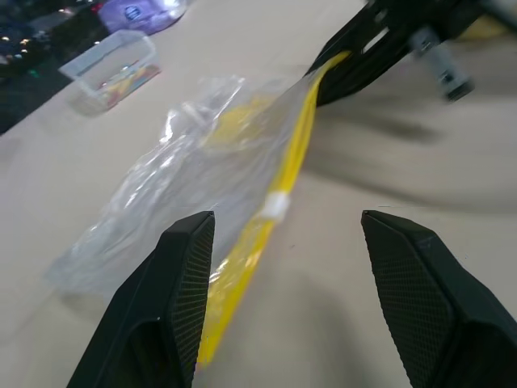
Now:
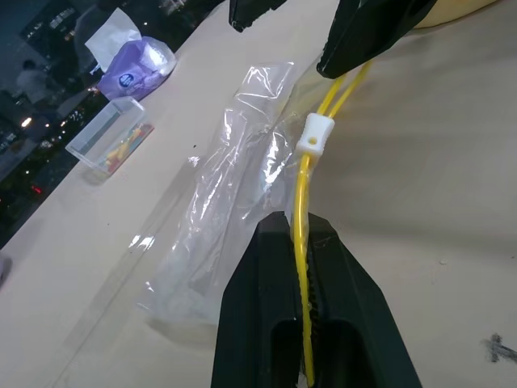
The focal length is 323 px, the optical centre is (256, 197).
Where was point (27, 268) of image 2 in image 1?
[3, 187]
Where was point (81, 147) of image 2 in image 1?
[78, 72]
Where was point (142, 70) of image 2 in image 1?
[151, 7]
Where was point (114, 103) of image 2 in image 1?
[121, 34]
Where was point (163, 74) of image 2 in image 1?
[173, 17]
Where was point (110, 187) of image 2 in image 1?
[106, 122]
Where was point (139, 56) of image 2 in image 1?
out of view
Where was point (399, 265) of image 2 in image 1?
hidden
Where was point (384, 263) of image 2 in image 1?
hidden
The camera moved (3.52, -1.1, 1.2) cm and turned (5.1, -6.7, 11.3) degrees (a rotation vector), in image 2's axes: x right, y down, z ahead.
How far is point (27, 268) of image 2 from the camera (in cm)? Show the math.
Same point in image 1: (3, 187)
Lens distortion: small
With the camera's turn undone = (3, 187) rotated by (-5.1, 6.7, -11.3) degrees = (63, 258)
Shift in x = 63 - 27 = 36 px
Pixels from centre = 63 - 256 = -193 px
Depth = (focal length * move right - pixels from centre * move ahead) / shift = (323 * 3.52 - (-193) * 1.2) / 36 = (1136.96 - (-231.6)) / 36 = 1368.56 / 36 = 38.0 cm
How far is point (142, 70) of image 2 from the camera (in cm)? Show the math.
Same point in image 1: (151, 7)
Lens distortion: small
With the camera's turn undone = (151, 7) rotated by (-5.1, 6.7, -11.3) degrees = (165, 68)
Shift in x = 165 - 142 = 23 px
Pixels from centre = 165 - 256 = -91 px
Depth = (focal length * move right - pixels from centre * move ahead) / shift = (323 * 3.52 - (-91) * 1.2) / 23 = (1136.96 - (-109.2)) / 23 = 1246.16 / 23 = 54.2 cm
